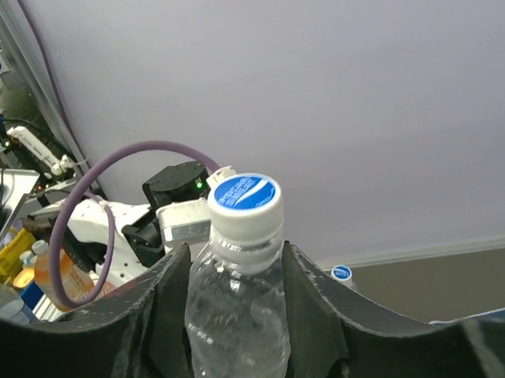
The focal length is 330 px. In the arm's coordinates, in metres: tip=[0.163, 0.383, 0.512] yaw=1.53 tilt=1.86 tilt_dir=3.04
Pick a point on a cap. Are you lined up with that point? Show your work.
Cap: at (244, 197)
Going straight down, the gripper lands at: (236, 251)
Offset right in the image ≈ 0.009 m
Offset up in the image ≈ -0.006 m, after correcting for the viewing angle (in raw pixels, the point is above the landing spot)
Image right, in the arm's axes = (cos(yaw), sin(yaw)) = (cos(1.53), sin(1.53)) = (0.041, 0.999)
Image up, in the arm's axes = (-sin(yaw), cos(yaw)) = (-0.999, 0.041)
Move = offset right × image right + offset up × image up = 0.009 × (0.041, 0.999) + (-0.006) × (-0.999, 0.041) = (0.006, 0.009) m
New position = tip + move = (0.163, 0.383) + (0.006, 0.009) = (0.169, 0.392) m
Length of the move = √(0.006² + 0.009²) = 0.011 m
Lined up (within 0.02 m)? 0.011 < 0.02, so yes
